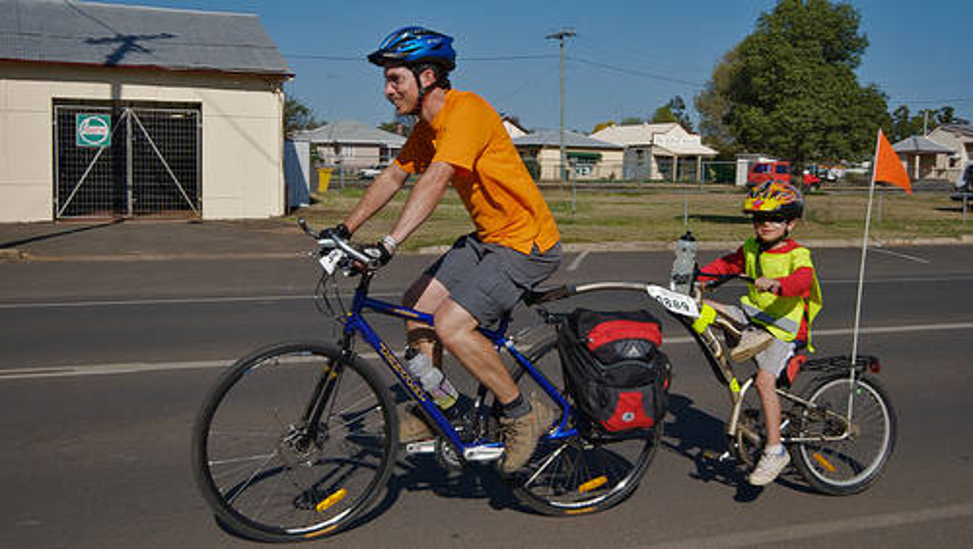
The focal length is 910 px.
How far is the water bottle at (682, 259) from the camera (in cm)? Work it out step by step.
Endpoints: (690, 232), (679, 292)
Real size ≈ 28.7 cm
Size in the image = sqrt((690 - 679)^2 + (292 - 232)^2) = 61 px
Distance from the camera = focal length * real size / size in the image = 910 * 28.7 / 61 = 428.1 cm
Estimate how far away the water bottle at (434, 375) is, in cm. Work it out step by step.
Endpoints: (406, 348), (454, 405)
Real size ≈ 32.4 cm
Size in the image = sqrt((454 - 406)^2 + (405 - 348)^2) = 75 px
Distance from the camera = focal length * real size / size in the image = 910 * 32.4 / 75 = 393.1 cm
